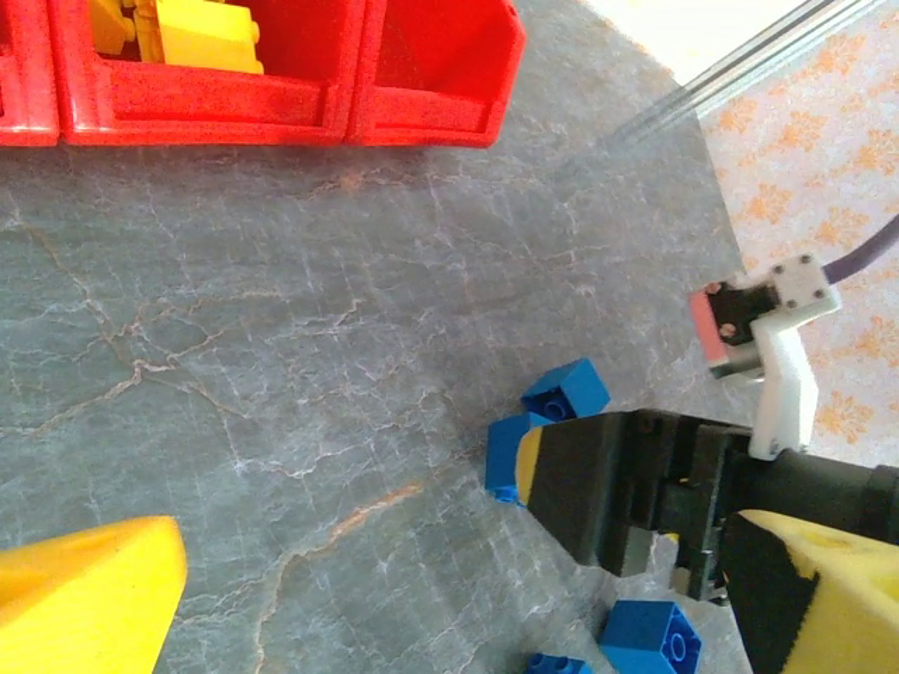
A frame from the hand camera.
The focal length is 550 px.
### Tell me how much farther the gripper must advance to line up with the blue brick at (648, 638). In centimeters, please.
12.7 centimeters.

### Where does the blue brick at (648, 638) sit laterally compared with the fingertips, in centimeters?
Right 10.7 centimeters.

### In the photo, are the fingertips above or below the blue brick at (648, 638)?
Above.

